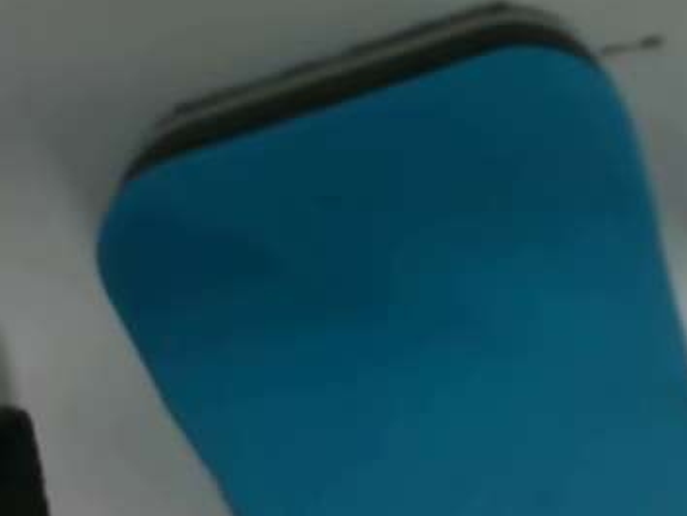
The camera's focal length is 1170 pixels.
Depth estimate for the point at [482, 235], please. Measure in cm. No need to be exact. Digits only.
Answer:
11
Find the depth of the point at [507, 61]. Measure in cm. No need to be exact. Digits only.
Answer:
10
What's the camera's distance to the point at [592, 181]? Measure in cm. No need to be exact. Digits only.
Answer:
11
Checking: how far is the point at [647, 435] from my camera right now? Measure in cm. No need to be exact. Digits only.
Answer:
12
How far does the camera sit from the point at [561, 239]? Measure in cm. No need to be exact. Digits only.
Answer:
11
Tell me the distance between the camera and the point at [573, 278]. Measure in cm. No need to be exact. Digits only.
Answer:
11
